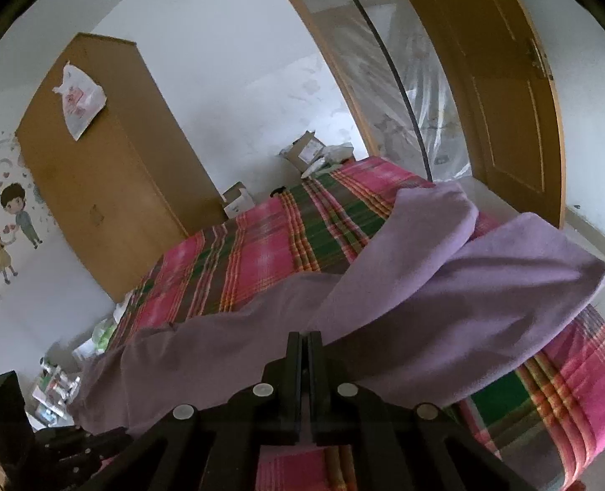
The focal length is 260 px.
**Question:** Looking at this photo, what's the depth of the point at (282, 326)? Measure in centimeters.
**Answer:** 23.8 centimeters

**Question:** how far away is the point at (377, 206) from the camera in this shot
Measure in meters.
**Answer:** 0.405 meters

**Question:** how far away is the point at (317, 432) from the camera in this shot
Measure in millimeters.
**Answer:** 62 millimeters

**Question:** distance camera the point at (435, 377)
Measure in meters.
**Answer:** 0.142 meters

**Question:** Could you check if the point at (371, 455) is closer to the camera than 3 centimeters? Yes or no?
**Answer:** no

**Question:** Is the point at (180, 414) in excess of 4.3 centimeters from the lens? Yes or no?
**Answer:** yes

